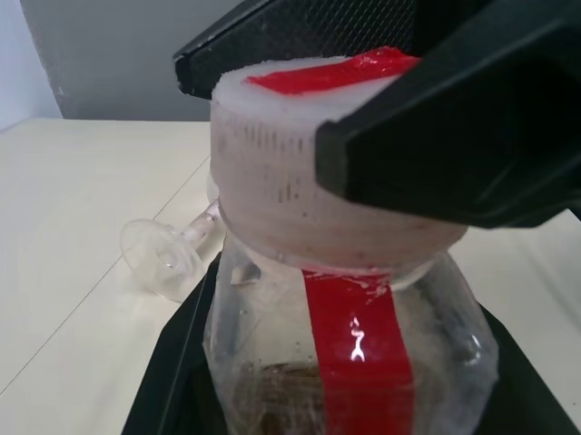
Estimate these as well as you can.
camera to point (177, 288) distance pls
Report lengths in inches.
Its depth is about 10.2 in.
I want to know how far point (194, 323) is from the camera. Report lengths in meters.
Roughly 0.065 m.
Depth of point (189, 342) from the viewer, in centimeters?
6.1 cm from the camera.
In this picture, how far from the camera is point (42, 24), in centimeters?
It's 62.7 cm away.
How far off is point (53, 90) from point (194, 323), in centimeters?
Somewhere around 82.5 cm.
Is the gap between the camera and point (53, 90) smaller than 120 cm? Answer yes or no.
yes
